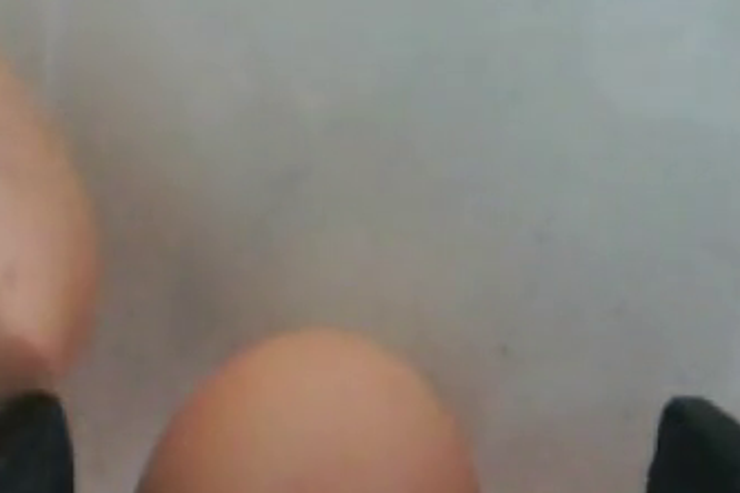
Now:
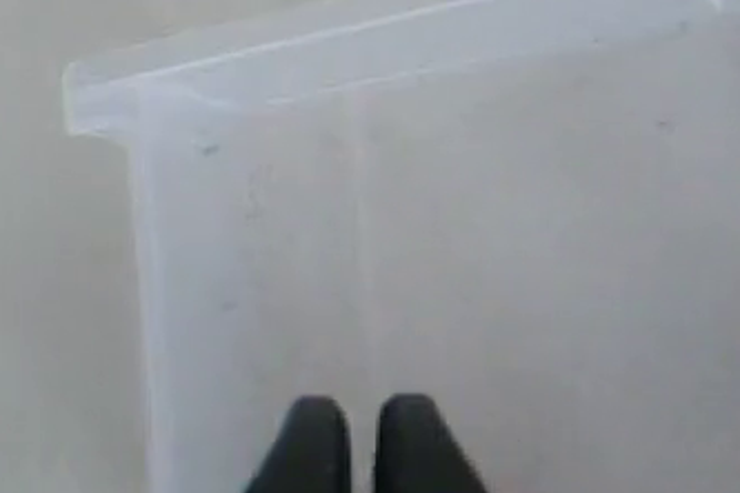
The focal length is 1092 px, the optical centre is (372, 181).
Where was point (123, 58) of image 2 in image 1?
out of view
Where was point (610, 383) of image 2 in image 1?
[469, 60]
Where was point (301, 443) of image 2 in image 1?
on the gripper
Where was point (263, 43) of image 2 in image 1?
out of view
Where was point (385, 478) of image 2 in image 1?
on the gripper
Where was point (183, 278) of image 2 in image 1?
out of view
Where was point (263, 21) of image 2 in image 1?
out of view
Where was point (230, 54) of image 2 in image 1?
out of view
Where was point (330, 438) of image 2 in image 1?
on the gripper
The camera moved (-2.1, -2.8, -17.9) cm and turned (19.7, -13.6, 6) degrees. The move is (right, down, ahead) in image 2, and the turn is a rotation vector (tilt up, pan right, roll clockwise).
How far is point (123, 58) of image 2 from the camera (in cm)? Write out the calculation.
In image 1: out of view, so can't triangulate
Estimated depth ≈ 37.2 cm
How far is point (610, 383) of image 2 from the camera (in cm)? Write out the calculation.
In image 1: (469, 60)
Lens distortion: small
With the camera's turn undone = (469, 60) rotated by (-19.7, 13.6, -6) degrees = (754, 420)
Parallax in x = 754 - 610 = 144 px
Pixels from centre = 754 - 372 = 382 px
Depth = (focal length × move right - pixels from centre × move ahead) / parallax = (1092 × (-2.1) - 382 × (-17.9)) / 144 = (-2293.2 - (-6837.8)) / 144 = 4544.6 / 144 = 31.6 cm
